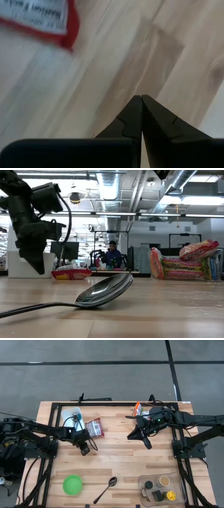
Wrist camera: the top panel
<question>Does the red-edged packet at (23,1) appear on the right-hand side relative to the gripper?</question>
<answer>No.</answer>
